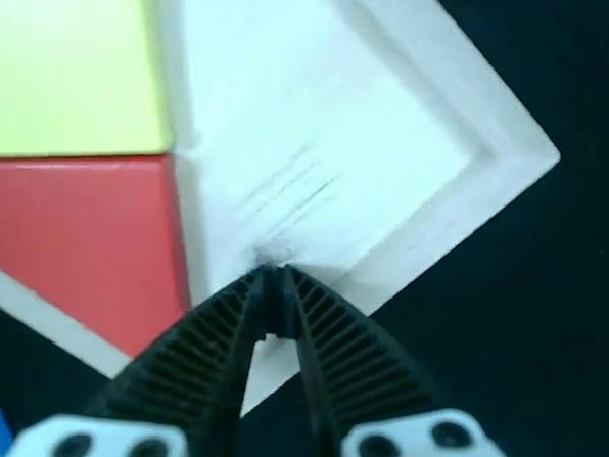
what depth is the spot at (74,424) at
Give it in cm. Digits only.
7.6
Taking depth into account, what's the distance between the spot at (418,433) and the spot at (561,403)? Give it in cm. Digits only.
8.7
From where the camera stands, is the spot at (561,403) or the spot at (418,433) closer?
spot at (418,433)
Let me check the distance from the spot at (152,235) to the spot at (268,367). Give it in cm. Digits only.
5.2
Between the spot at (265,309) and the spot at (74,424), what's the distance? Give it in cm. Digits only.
5.4
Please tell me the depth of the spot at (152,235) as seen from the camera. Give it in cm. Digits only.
11.5
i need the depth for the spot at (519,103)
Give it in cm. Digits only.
10.3
